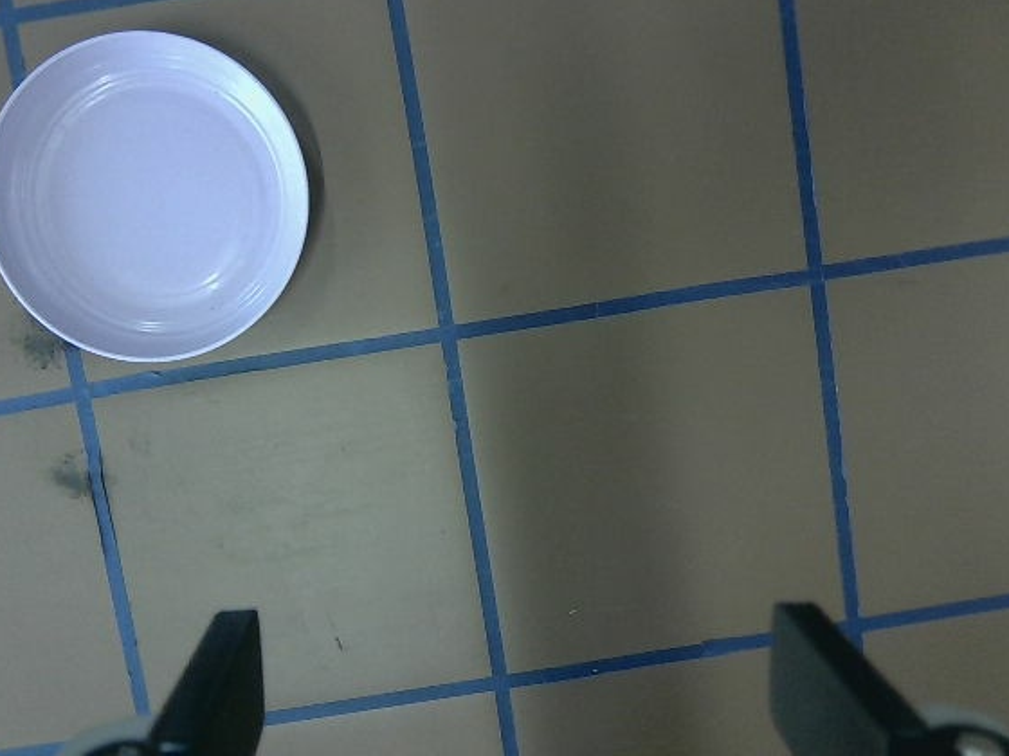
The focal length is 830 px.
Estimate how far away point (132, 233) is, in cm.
52.3
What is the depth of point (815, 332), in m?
0.536
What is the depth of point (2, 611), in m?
0.548
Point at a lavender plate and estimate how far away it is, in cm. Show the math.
Location: (146, 193)
Edge pixels: (144, 31), (144, 362)
Apparent size = 362 − 31 = 331 px
Real size ≈ 19.8 cm
Depth = focal length × real size / apparent size = 830 × 19.8 / 331 = 49.6 cm
